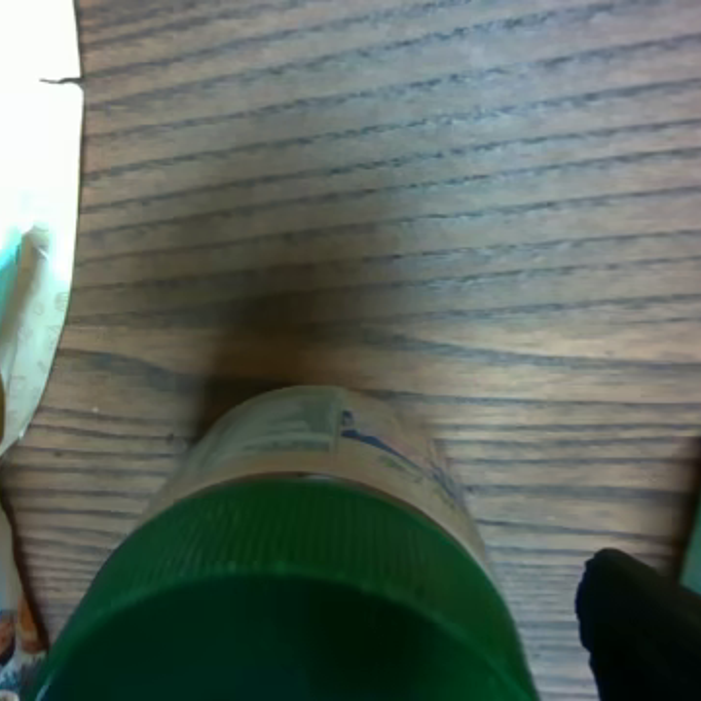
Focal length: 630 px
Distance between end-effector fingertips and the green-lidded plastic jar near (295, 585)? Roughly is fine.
~3 cm
